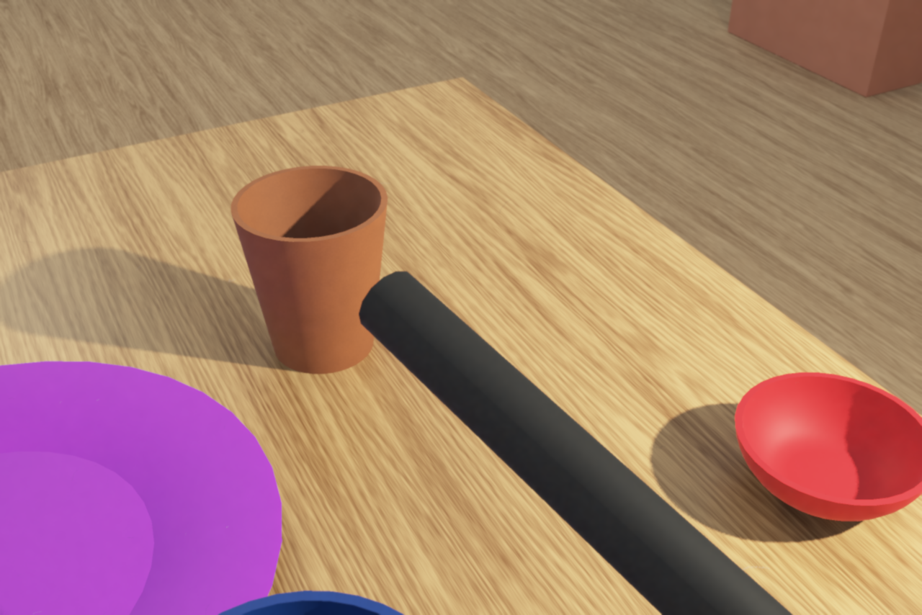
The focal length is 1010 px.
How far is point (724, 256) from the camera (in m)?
1.840
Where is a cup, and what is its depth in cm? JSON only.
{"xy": [313, 270], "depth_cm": 45.4}
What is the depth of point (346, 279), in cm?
46.3
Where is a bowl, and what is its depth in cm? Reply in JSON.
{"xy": [832, 445], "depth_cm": 45.0}
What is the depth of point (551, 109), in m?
2.369
